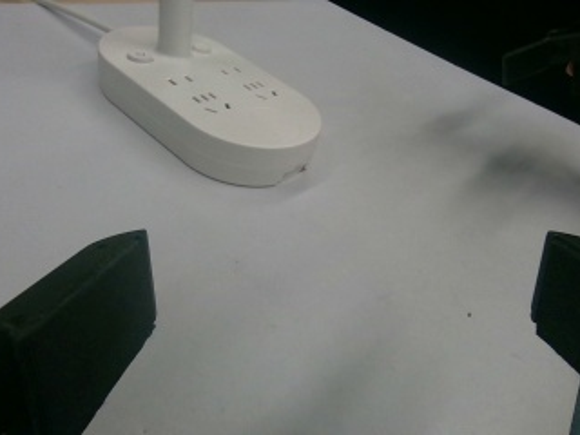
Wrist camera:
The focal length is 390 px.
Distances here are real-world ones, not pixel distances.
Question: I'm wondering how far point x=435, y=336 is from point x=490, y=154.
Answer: 23.8 centimeters

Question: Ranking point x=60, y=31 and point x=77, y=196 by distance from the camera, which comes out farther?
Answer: Point x=60, y=31

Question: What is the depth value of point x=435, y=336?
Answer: 19.3 centimeters

